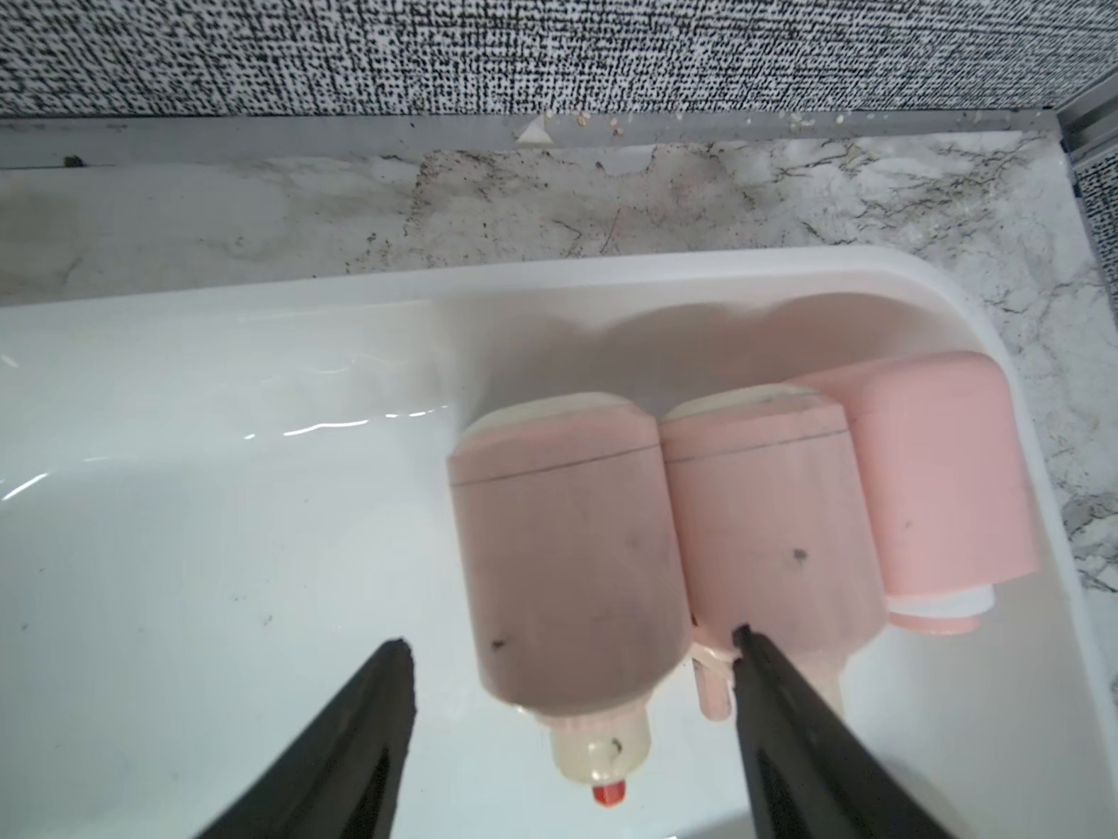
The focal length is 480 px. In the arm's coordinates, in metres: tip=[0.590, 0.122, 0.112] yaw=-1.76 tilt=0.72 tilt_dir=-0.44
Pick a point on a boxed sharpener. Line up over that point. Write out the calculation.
Boxed sharpener: pixel (572, 562)
Spot straight below the gripper: (572, 669)
Gap right in the picture: about -0.001 m
Gap up in the picture: about 0.020 m
Picture right, in the arm's axes = (cos(yaw), sin(yaw)) = (cos(-1.76), sin(-1.76)) = (-0.188, -0.982)
Picture up, in the arm's axes = (-sin(yaw), cos(yaw)) = (0.982, -0.188)
Move = gap right * picture right + gap up * picture up = -0.001 * (-0.188, -0.982) + 0.020 * (0.982, -0.188) = (0.020, -0.003) m
New position = tip + move = (0.590, 0.122) + (0.020, -0.003) = (0.610, 0.119) m
Distance to move = sqrt(0.020^2 + (-0.003)^2) = 0.02022 m
Already lined up (within 0.02 m)? 0.02022 >= 0.02, so no
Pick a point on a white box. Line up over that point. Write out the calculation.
White box: pixel (204, 297)
Spot straight below the gripper: (572, 669)
Gap right in the picture: about -0.085 m
Gap up in the picture: about 0.074 m
Picture right, in the arm's axes = (cos(yaw), sin(yaw)) = (cos(-1.76), sin(-1.76)) = (-0.188, -0.982)
Picture up, in the arm's axes = (-sin(yaw), cos(yaw)) = (0.982, -0.188)
Move = gap right * picture right + gap up * picture up = -0.085 * (-0.188, -0.982) + 0.074 * (0.982, -0.188) = (0.089, 0.070) m
New position = tip + move = (0.590, 0.122) + (0.089, 0.070) = (0.679, 0.192) m
Distance to move = sqrt(0.089^2 + 0.070^2) = 0.113 m
Already lined up (within 0.02 m)? 0.113 >= 0.02, so no
